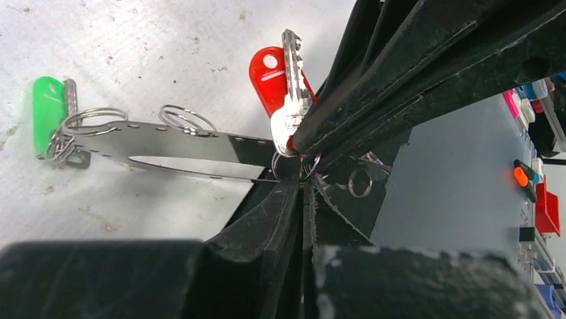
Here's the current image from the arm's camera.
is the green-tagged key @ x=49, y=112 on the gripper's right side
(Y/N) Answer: N
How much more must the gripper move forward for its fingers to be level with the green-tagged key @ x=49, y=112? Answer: approximately 1.8 inches
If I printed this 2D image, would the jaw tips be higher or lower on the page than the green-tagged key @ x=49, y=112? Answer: lower
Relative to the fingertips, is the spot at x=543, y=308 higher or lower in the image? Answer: lower
